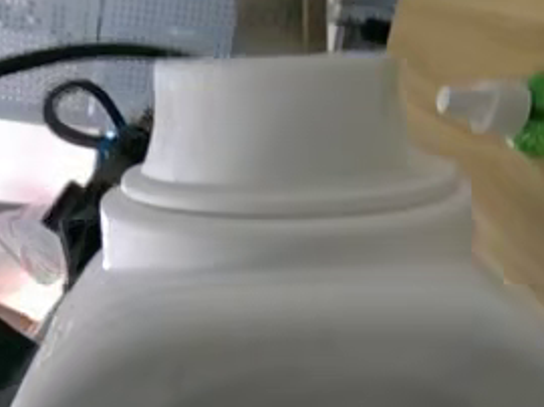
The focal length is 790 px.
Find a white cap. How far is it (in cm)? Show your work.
Position in the image: (492, 105)
Opposite edges: (438, 108), (530, 108)
Size in pixels = 530 - 438 = 92 px
True size ~ 4.5 cm
Distance from the camera = focal length * true size / size in pixels = 790 * 4.5 / 92 = 38.6 cm
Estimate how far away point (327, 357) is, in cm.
6.2
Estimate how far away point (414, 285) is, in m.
0.064
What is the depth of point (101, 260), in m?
0.082
